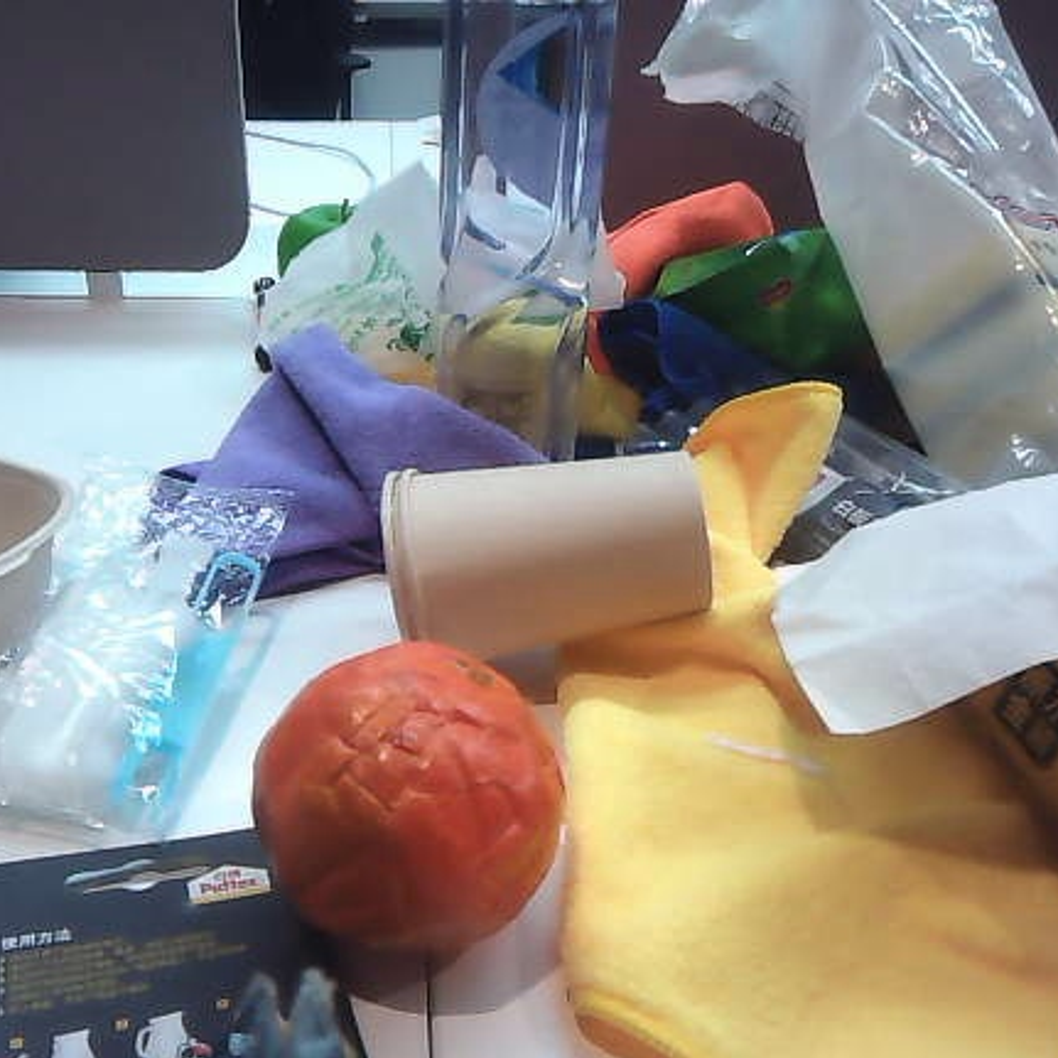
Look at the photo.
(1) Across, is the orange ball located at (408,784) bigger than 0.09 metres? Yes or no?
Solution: No.
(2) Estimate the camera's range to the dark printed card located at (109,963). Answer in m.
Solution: 0.273 metres.
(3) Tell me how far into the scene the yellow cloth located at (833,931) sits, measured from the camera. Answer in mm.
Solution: 282 millimetres.
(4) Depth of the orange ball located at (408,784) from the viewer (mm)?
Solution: 246 millimetres.
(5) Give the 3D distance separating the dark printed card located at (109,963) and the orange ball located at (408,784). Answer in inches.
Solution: 3.6 inches.
